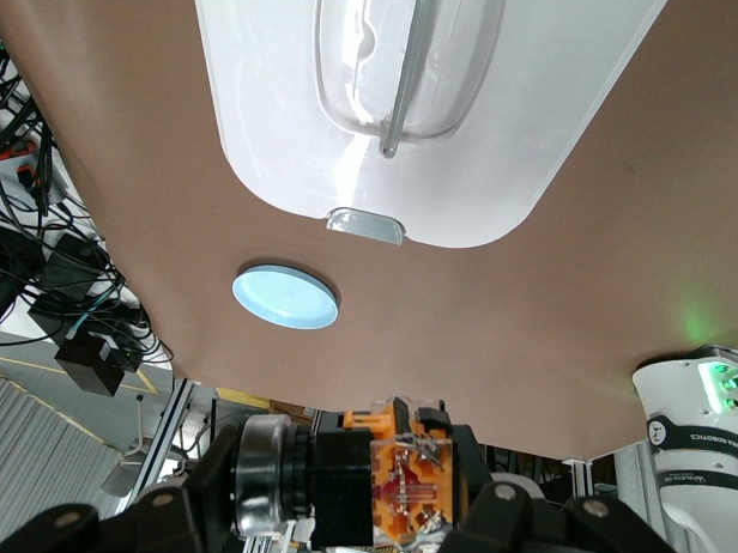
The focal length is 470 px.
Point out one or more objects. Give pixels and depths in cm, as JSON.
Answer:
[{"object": "switch", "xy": [391, 474], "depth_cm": 13.3}, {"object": "box", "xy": [351, 189], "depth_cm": 34.8}]

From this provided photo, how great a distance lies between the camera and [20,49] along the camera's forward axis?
48.9 centimetres

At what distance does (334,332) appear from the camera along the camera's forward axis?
0.888 m

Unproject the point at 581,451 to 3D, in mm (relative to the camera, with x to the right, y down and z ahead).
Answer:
(556, 459, 1195)

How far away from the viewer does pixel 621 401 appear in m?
0.909

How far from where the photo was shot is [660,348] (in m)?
0.730

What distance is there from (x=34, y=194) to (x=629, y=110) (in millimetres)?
710

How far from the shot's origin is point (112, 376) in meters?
1.146

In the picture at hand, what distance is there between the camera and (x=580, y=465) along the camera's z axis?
4.229 ft

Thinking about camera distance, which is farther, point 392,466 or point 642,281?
point 642,281

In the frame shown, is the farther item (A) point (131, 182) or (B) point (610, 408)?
(B) point (610, 408)

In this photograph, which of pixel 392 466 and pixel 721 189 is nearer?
pixel 392 466

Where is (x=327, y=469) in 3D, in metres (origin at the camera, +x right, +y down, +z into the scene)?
(-0.012, 0.055, 0.132)

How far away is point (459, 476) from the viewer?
5.12 inches

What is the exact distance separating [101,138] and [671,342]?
2.825ft

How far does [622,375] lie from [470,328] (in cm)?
30.1

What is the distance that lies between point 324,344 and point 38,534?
0.843m

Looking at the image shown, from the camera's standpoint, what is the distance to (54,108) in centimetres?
54.6
